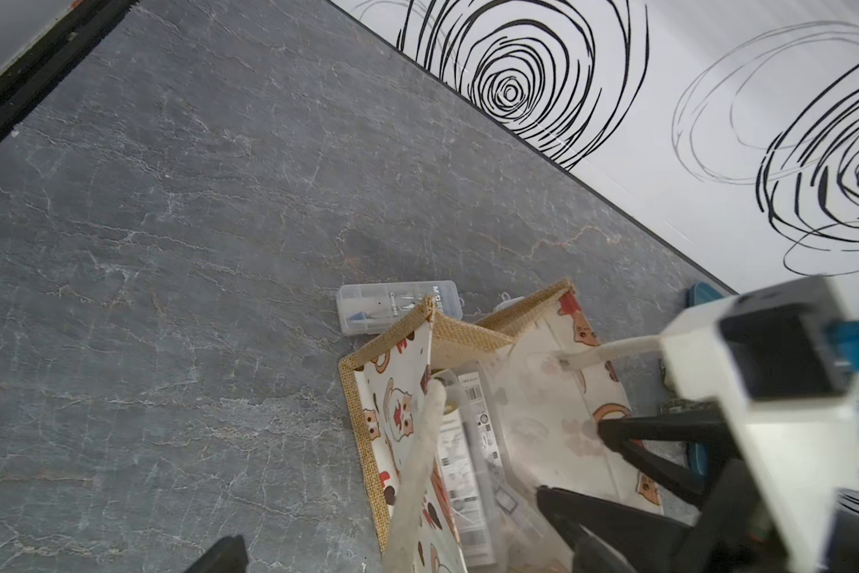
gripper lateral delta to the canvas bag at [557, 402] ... right 11.8 cm
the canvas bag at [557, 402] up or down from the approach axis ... down
